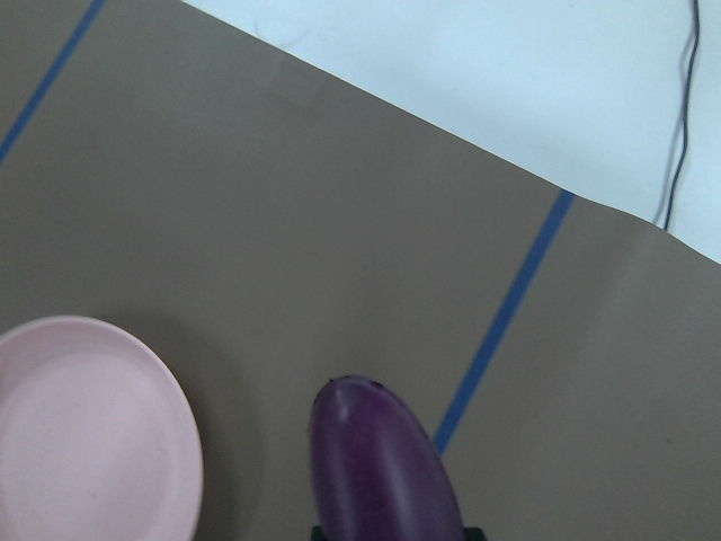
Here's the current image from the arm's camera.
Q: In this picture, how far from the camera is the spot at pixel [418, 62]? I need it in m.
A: 0.476 m.
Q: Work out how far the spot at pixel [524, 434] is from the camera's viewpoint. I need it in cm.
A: 33.6 cm.
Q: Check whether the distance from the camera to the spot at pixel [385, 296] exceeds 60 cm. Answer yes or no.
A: No.
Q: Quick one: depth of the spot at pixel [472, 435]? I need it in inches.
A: 13.4 in.
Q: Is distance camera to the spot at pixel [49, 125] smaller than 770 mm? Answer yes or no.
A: Yes.
